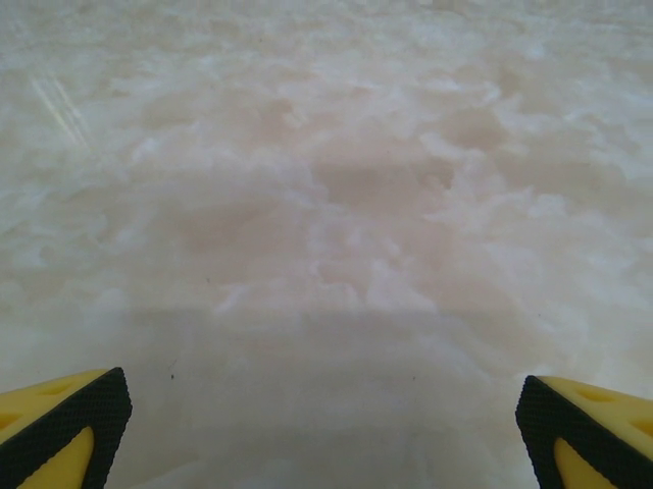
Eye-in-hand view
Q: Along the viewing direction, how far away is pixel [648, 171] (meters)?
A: 0.204 m
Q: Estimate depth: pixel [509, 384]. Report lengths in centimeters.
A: 14.4 cm
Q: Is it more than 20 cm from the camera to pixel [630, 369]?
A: No
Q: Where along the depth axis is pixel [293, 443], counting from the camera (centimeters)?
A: 13.3 cm
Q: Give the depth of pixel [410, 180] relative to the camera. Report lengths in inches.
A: 7.9 in
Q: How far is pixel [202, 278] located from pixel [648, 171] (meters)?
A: 0.227 m
